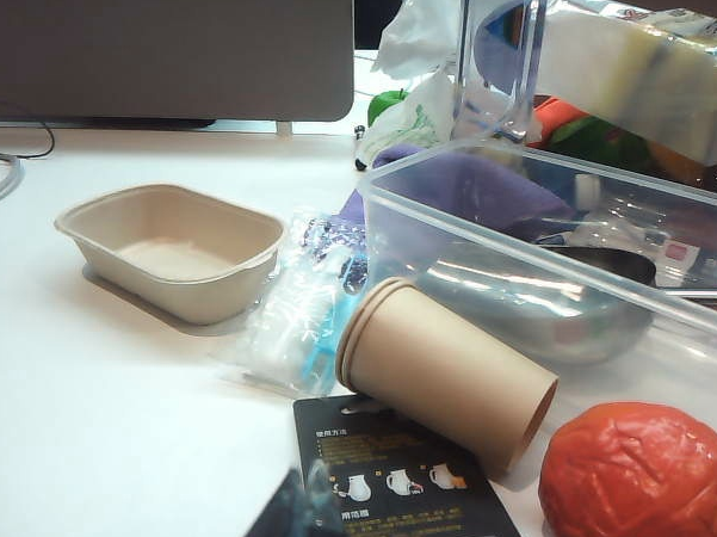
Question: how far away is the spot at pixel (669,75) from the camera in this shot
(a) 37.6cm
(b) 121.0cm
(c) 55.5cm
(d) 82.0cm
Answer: (a)

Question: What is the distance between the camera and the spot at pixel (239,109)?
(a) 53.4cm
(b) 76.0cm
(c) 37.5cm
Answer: (b)

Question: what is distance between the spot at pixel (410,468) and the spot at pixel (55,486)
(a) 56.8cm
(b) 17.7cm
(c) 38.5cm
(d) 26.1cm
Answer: (b)

